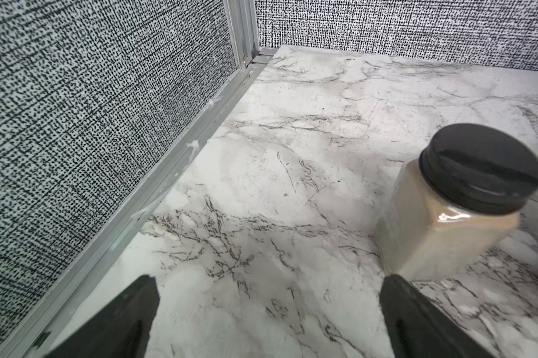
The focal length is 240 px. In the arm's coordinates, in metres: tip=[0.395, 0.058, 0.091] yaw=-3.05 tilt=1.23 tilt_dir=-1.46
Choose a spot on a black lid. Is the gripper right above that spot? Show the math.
Black lid: at (459, 200)
Where the gripper would land: (274, 328)
Offset right in the picture ≈ 0.086 m
Offset up in the picture ≈ 0.027 m
Picture right, in the arm's axes = (cos(yaw), sin(yaw)) = (cos(-3.05), sin(-3.05)) = (-0.996, -0.091)
Picture up, in the arm's axes = (-sin(yaw), cos(yaw)) = (0.091, -0.996)
Move = offset right · picture right + offset up · picture up = 0.086 · (-0.996, -0.091) + 0.027 · (0.091, -0.996) = (-0.083, -0.035) m
Target = tip + move = (0.395, 0.058) + (-0.083, -0.035) = (0.312, 0.023) m
Length of the move = √((-0.083)² + (-0.035)²) = 0.090 m
Lined up (within 0.02 m)? 0.090 ≥ 0.02, so no
